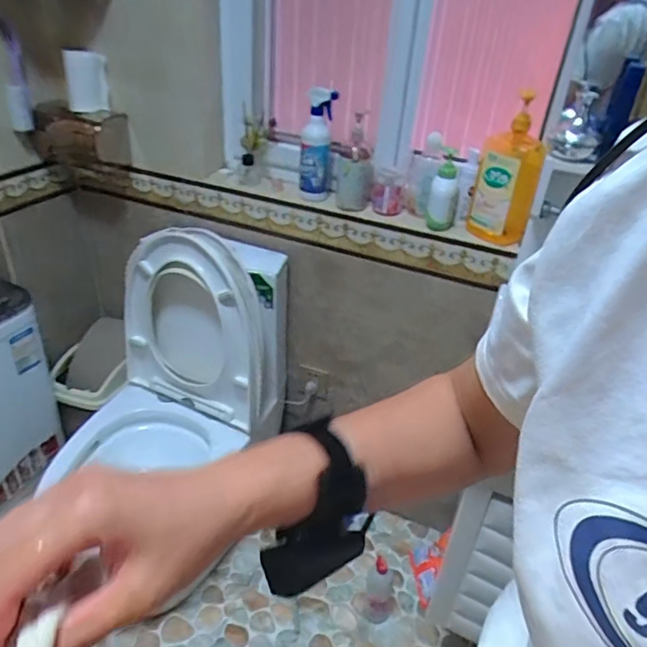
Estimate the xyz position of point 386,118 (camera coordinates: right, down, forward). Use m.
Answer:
(0.138, -0.445, 1.168)

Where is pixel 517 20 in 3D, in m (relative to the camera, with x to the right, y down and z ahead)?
(0.448, -0.700, 1.241)

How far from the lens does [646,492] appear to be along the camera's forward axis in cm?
20.4

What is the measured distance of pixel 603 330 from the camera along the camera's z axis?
0.703 feet

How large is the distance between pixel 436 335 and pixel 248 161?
1.967ft

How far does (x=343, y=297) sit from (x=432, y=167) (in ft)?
1.201

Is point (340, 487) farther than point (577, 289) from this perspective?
Yes

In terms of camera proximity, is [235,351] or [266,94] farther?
[266,94]

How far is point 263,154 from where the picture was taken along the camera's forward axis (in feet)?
4.233

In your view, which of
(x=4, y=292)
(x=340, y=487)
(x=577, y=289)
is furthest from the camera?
(x=4, y=292)

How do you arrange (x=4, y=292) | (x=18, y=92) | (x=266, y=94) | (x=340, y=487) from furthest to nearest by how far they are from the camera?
(x=266, y=94)
(x=4, y=292)
(x=18, y=92)
(x=340, y=487)

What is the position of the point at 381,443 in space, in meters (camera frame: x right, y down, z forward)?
(0.038, 0.079, 0.351)

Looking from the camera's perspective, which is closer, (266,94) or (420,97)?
(420,97)

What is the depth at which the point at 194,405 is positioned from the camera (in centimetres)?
132.1

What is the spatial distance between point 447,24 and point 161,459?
1.207 m

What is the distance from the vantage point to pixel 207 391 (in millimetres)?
1279

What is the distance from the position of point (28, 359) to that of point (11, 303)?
0.162 metres

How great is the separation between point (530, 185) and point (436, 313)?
330 millimetres

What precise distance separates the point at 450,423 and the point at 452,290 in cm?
85.3

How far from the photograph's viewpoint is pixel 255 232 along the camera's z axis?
126.8cm

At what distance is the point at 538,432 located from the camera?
23.8 cm

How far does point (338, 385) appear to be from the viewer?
56.46 inches

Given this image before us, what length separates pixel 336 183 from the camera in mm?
1243
